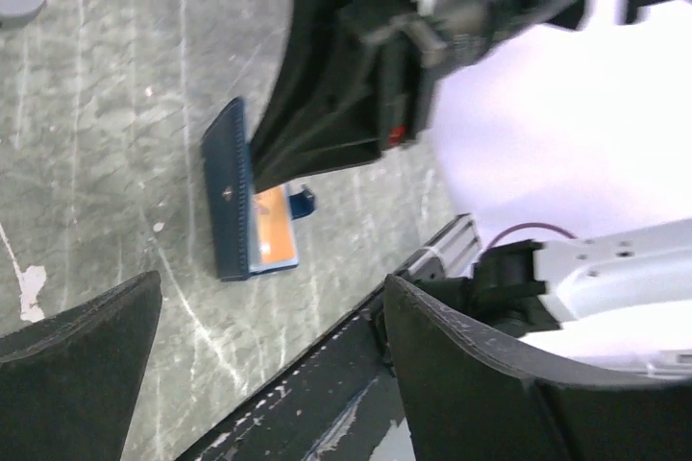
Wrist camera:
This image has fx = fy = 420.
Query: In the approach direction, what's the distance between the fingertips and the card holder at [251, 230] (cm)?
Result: 8.3 cm
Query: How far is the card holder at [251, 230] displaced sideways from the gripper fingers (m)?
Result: left: 0.018 m
